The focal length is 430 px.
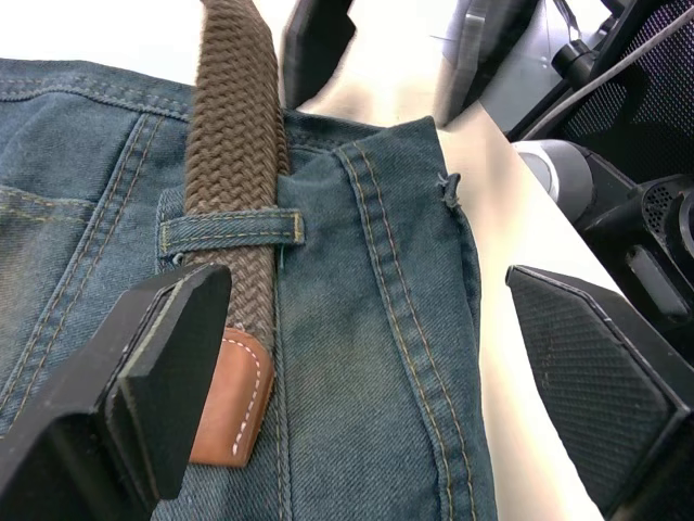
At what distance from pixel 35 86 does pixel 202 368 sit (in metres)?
0.190

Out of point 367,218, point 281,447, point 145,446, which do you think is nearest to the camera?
point 145,446

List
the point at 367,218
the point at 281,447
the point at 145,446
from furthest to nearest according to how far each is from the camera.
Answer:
the point at 367,218 → the point at 281,447 → the point at 145,446

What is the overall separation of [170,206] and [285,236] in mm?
46

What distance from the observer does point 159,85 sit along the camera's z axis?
0.194 metres

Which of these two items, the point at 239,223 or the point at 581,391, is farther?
the point at 239,223

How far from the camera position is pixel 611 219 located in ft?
1.047

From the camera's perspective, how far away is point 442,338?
15.1 cm

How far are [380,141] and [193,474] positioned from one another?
0.462ft

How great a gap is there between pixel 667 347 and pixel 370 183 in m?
0.127

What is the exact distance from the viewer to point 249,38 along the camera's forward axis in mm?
184

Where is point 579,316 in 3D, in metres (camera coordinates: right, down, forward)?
(0.040, 0.010, 0.073)

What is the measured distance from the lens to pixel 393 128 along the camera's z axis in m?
0.189

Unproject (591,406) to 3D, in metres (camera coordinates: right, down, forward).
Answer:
(0.041, 0.024, 0.070)

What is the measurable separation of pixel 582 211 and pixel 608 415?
335 mm

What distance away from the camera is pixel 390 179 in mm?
180

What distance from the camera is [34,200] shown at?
0.519 ft

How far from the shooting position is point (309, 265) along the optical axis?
0.531 ft

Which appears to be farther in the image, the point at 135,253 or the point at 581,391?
the point at 135,253

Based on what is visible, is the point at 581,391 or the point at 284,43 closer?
the point at 581,391

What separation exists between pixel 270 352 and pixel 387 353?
0.040 meters

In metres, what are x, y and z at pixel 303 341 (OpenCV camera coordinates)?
(-0.015, 0.028, 0.146)

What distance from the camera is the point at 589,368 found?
7.0 cm
